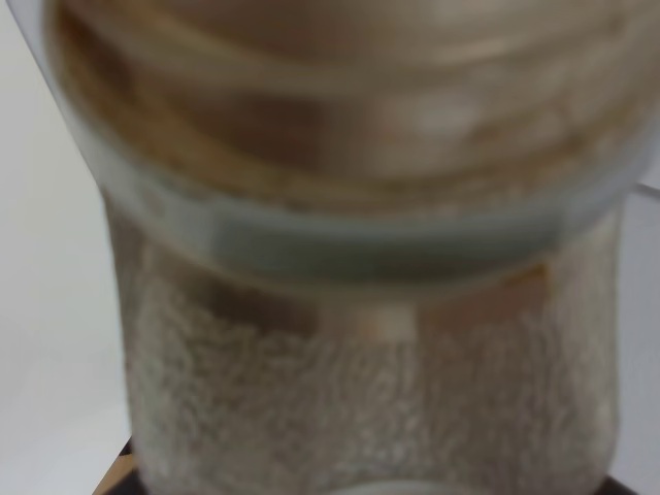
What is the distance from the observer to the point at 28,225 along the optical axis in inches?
11.25

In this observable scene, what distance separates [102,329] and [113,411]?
3.20 inches

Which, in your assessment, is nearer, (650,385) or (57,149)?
(57,149)

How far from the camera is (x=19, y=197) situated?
27.4 cm

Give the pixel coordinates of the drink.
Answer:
(351,310)

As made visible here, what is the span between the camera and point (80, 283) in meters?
0.340

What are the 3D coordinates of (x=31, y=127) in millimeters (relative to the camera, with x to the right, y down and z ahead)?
(-125, -52, 265)

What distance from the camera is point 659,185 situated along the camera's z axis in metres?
0.419

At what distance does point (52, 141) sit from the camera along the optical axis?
27.9 centimetres

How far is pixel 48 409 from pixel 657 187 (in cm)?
40.5

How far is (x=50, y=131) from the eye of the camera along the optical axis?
0.276m

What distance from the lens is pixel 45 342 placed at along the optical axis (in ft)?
1.085

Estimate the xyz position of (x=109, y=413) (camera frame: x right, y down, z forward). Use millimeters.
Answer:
(-147, 109, 423)

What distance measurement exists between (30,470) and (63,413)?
0.035 meters

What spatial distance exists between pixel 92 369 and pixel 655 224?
14.69 inches

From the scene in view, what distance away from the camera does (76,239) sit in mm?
322
